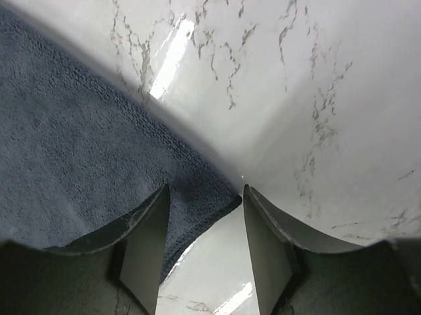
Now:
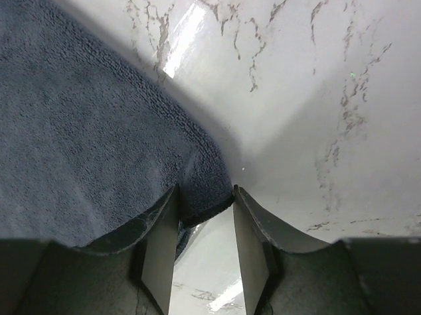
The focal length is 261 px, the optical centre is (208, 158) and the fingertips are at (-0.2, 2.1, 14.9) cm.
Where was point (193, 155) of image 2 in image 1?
[181, 170]
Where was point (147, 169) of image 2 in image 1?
[137, 186]
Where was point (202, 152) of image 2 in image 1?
[191, 166]
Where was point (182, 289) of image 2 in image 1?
[177, 301]
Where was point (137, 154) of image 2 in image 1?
[126, 171]
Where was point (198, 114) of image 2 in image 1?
[183, 131]
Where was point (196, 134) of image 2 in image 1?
[183, 150]
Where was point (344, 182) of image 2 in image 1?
[322, 189]
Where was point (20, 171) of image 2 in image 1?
[13, 192]
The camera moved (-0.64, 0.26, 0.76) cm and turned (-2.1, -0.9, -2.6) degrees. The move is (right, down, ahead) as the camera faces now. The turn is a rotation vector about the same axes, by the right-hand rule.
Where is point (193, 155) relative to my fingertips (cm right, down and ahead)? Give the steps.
Match in image 1: (181, 170)
Lens distortion: small
With the camera's turn undone = (181, 170) rotated by (2.1, 0.9, 2.6) degrees = (185, 159)
Parallax in x = 185 − 193 = -8 px, too small to triangulate
Depth by eye ≈ 14.4 cm
Right of the camera = (x − centre x) × depth / focal length = (193 − 208) × 14.4 / 261 = -0.8 cm
Down from the camera = (y − centre y) × depth / focal length = (155 − 158) × 14.4 / 261 = -0.2 cm
From the fingertips = (right, down, depth) − fingertips = (-0.8, -0.2, 14.4) − (-0.2, 2.1, 14.9) = (-0.6, -2.3, -0.5) cm
Between the fingers? no
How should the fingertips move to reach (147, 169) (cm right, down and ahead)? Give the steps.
Match in image 1: (137, 186)
Lens distortion: small
With the camera's turn undone = (137, 186) rotated by (2.1, 0.9, 2.6) degrees = (141, 173)
Parallax in x = 141 − 147 = -6 px, too small to triangulate
Depth by eye ≈ 16.3 cm
Right of the camera = (x − centre x) × depth / focal length = (147 − 208) × 16.3 / 261 = -3.8 cm
Down from the camera = (y − centre y) × depth / focal length = (169 − 158) × 16.3 / 261 = 0.7 cm
From the fingertips = (right, down, depth) − fingertips = (-3.8, 0.7, 16.3) − (-0.2, 2.1, 14.9) = (-3.6, -1.4, 1.4) cm
Between the fingers? no
